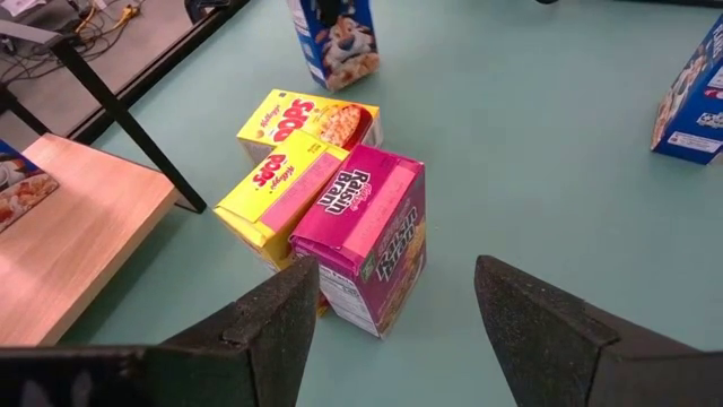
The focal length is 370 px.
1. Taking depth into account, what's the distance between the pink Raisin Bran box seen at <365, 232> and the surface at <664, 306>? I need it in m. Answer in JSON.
{"answer_m": 0.230}
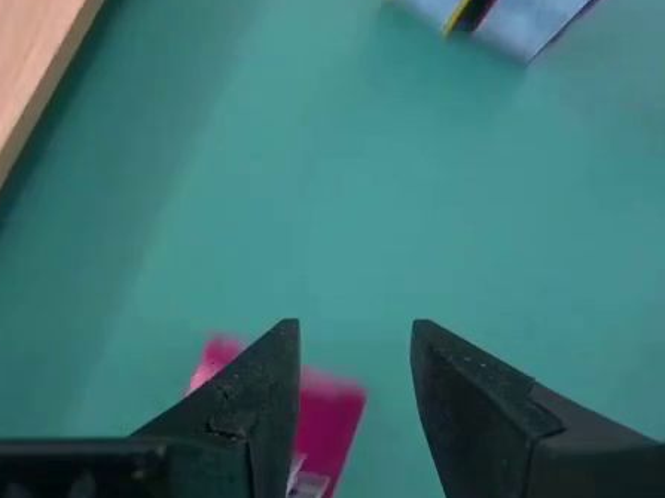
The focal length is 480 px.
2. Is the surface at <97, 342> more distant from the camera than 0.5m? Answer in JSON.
{"answer": false}
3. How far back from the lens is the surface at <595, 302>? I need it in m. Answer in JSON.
{"answer_m": 0.270}
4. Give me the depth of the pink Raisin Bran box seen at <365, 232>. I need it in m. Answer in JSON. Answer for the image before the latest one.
{"answer_m": 0.176}
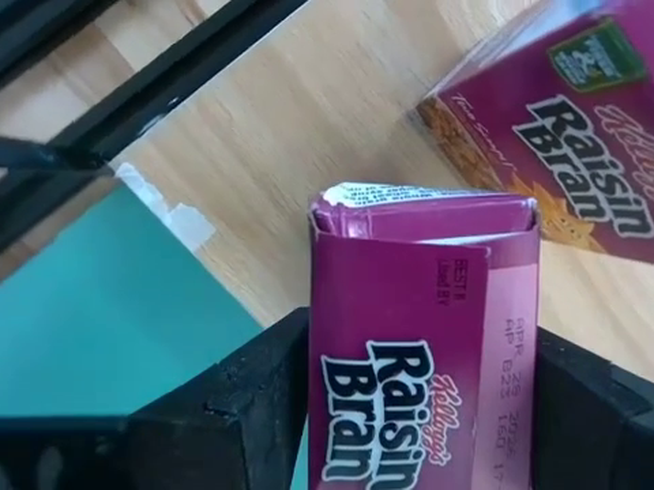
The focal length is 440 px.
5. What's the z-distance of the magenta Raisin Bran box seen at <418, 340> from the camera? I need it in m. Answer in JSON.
{"answer_m": 0.068}
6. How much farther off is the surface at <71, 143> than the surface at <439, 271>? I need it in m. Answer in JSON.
{"answer_m": 0.140}
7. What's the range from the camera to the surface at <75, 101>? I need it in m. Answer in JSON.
{"answer_m": 0.226}
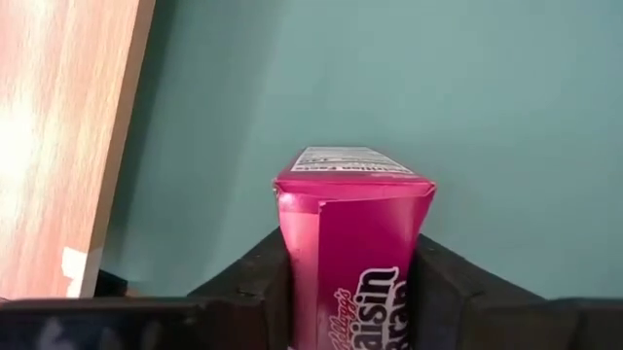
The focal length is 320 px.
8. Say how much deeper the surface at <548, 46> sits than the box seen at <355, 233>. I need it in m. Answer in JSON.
{"answer_m": 0.104}
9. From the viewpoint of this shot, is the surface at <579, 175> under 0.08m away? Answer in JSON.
{"answer": false}
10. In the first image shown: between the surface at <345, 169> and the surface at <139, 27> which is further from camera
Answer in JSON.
{"answer": "surface at <139, 27>"}
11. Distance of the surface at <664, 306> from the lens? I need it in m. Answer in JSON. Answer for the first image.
{"answer_m": 0.253}
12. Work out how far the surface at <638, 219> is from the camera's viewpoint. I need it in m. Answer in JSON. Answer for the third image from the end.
{"answer_m": 0.282}
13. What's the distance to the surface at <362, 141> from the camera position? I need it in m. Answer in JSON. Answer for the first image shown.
{"answer_m": 0.324}
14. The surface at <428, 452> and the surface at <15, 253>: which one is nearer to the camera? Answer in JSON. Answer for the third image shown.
{"answer": "surface at <428, 452>"}
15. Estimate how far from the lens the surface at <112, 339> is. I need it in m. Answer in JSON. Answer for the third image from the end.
{"answer_m": 0.228}
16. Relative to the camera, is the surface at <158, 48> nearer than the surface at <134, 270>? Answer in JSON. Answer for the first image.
{"answer": false}
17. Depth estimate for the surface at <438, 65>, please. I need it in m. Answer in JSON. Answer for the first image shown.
{"answer_m": 0.430}
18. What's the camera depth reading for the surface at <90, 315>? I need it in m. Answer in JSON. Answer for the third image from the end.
{"answer_m": 0.228}
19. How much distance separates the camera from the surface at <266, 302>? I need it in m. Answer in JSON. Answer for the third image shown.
{"answer_m": 0.200}
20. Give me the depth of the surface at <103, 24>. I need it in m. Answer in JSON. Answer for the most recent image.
{"answer_m": 0.160}
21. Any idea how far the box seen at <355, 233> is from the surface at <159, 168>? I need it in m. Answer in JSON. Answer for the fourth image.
{"answer_m": 0.190}
